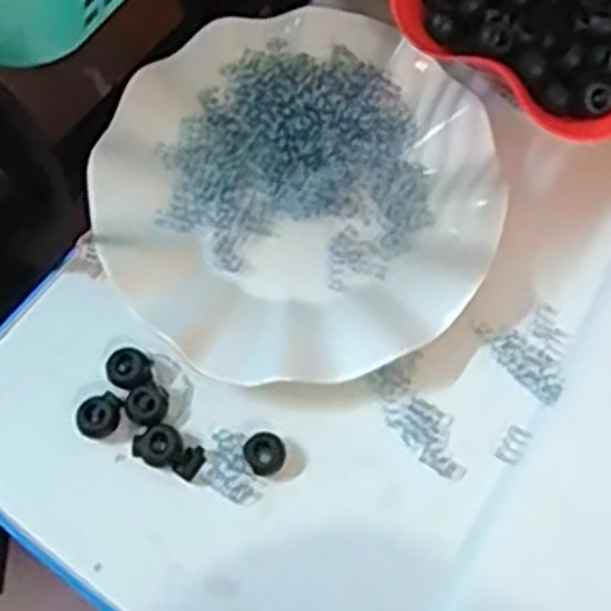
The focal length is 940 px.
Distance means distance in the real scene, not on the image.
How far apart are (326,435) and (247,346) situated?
5.2 centimetres

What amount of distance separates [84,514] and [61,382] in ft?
0.18

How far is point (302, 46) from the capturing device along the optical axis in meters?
0.46

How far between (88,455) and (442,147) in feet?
0.70

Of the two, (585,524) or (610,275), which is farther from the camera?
(610,275)

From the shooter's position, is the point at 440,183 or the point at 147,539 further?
the point at 440,183

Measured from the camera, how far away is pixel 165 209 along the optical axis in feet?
1.43

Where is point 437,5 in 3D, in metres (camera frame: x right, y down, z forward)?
(0.060, -0.137, 0.418)

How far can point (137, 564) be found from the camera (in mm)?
394

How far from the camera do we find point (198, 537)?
15.60 inches

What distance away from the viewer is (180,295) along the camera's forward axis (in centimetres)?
41.7

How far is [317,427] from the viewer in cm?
41.2

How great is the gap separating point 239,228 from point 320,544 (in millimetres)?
146

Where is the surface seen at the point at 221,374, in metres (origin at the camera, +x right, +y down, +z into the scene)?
(-0.034, 0.028, 0.393)

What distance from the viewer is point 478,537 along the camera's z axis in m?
0.40

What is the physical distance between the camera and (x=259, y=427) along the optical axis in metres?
0.41

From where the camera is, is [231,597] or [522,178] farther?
[522,178]

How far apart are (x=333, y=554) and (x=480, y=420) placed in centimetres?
8.4

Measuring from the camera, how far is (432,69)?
0.45m

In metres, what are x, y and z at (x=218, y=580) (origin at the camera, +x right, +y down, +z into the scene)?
(-0.035, 0.110, 0.391)

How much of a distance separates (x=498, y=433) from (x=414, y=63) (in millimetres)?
182
